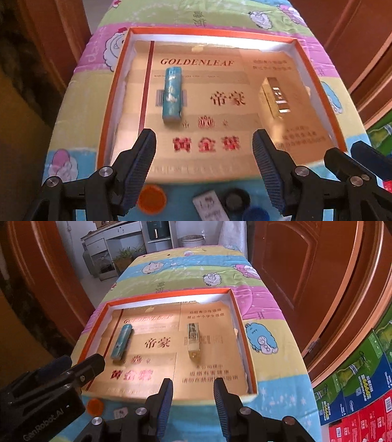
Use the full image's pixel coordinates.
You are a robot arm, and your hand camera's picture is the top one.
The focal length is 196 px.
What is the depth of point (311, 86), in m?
0.29
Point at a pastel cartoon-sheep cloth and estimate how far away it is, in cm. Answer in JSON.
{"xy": [209, 4], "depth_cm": 43.3}
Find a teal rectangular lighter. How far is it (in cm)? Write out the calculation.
Pixel: (172, 94)
Edge pixels: (162, 96), (182, 96)
Size in pixels = 182 - 162 = 20 px
Physical size ~ 2.5 cm
Depth = focal length * physical size / size in pixels = 196 * 2.5 / 20 = 24.5 cm
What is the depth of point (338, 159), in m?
0.12
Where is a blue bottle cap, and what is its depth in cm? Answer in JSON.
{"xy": [255, 218], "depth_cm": 16.5}
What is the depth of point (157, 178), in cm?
16.8
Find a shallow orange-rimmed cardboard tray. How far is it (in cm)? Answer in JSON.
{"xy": [132, 105], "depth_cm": 23.7}
